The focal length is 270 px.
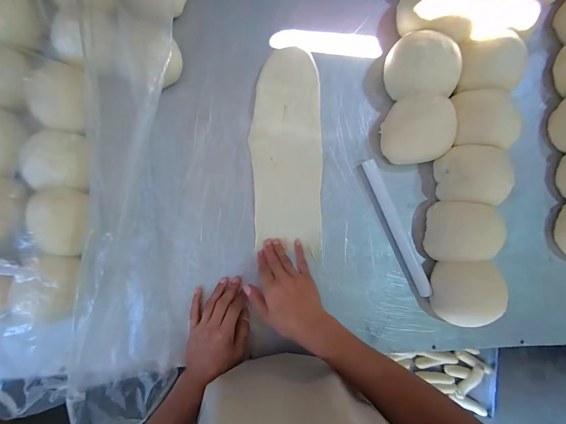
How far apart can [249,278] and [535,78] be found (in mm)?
636

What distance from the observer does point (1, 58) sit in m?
0.37

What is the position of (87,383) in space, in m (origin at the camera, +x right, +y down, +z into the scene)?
(-0.273, 0.240, 0.378)

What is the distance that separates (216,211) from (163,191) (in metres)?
0.09

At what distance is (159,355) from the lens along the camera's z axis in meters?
0.41

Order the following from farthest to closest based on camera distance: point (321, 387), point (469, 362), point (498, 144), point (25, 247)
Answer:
1. point (469, 362)
2. point (498, 144)
3. point (25, 247)
4. point (321, 387)

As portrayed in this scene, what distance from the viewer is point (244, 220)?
17.88 inches

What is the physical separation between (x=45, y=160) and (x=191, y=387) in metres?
0.38

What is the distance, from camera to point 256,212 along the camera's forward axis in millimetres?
453

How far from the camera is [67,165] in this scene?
38.2 centimetres

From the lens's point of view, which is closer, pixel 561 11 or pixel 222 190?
pixel 222 190

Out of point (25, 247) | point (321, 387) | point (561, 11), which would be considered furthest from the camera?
point (561, 11)

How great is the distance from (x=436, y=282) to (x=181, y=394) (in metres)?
0.44

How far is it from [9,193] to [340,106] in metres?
0.52

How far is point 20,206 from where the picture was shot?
0.37 metres

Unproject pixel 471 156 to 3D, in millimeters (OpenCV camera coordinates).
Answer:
(314, -93, 450)

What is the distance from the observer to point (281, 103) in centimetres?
45.6

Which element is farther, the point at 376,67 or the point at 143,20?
the point at 376,67

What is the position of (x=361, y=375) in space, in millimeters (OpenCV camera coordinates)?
(96, 199, 329)

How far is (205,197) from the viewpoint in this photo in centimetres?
45.1

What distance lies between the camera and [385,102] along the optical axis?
48.0cm

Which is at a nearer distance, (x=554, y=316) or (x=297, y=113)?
(x=297, y=113)

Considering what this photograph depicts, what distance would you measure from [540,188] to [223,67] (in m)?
0.62
